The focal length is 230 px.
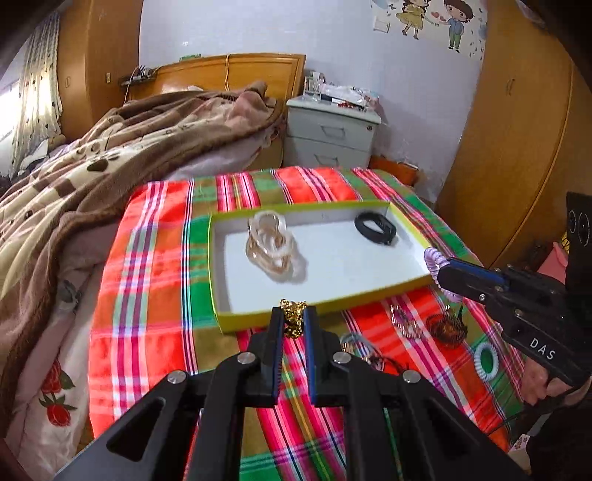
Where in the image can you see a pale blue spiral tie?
(487, 361)

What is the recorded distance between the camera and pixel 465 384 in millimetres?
170

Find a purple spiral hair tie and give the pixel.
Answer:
[437,265]

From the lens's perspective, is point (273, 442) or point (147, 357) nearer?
point (273, 442)

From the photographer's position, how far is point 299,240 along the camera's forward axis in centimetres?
29.9

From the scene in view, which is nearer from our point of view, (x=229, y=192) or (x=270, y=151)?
(x=229, y=192)

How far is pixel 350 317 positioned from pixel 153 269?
0.237 metres

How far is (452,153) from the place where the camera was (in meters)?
1.100

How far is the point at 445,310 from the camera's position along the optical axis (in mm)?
243

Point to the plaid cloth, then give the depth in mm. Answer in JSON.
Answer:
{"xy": [155, 266], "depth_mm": 244}

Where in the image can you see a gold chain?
[293, 321]

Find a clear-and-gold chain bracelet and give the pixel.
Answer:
[272,246]

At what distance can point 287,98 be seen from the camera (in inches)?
42.50

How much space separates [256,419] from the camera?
0.150m

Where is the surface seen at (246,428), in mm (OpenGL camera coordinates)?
(-38, -141, -143)

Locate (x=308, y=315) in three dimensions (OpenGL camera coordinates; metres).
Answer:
(0.007, -0.030, -0.109)

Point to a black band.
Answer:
(376,228)

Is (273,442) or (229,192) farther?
(229,192)

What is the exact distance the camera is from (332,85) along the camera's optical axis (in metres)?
0.916

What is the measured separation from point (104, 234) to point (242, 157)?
473 millimetres

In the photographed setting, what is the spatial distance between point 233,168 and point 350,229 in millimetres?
450

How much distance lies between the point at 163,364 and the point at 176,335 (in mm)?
32

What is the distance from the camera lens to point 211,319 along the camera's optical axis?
20.9cm
